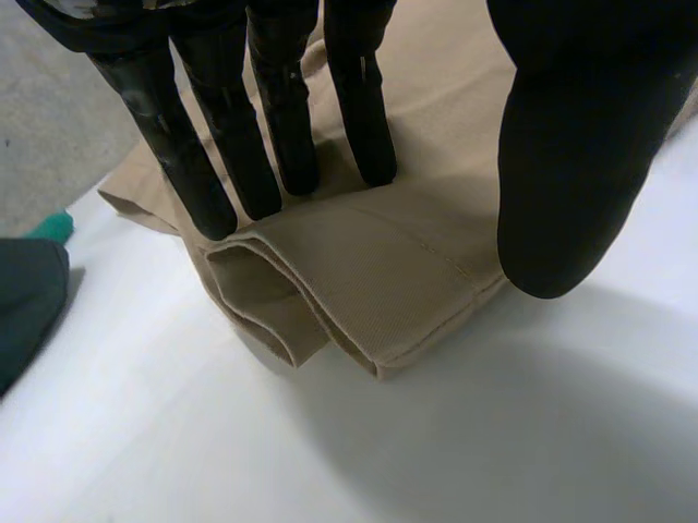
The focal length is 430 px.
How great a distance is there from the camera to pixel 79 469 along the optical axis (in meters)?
0.170

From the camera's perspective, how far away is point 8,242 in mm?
275

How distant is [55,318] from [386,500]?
273 millimetres

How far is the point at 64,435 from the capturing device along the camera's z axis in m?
0.190

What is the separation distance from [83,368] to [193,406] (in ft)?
0.338

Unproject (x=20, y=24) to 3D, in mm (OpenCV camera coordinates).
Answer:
(-398, -291, 514)

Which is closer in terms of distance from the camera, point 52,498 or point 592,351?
point 592,351

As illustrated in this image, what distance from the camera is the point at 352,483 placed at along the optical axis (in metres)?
0.119

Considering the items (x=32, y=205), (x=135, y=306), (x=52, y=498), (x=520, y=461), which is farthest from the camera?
(x=32, y=205)

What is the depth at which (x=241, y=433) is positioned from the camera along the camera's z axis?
141 mm

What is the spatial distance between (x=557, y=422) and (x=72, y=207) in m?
0.637

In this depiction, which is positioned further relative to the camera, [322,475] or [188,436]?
[188,436]

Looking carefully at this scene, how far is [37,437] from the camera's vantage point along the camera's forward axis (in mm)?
198

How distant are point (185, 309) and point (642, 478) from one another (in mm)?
191

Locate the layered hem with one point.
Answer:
(371, 282)

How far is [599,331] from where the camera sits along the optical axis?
0.124 meters

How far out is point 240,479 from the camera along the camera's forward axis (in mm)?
129

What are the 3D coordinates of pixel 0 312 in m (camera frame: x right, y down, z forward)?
(-0.216, 0.029, 0.262)
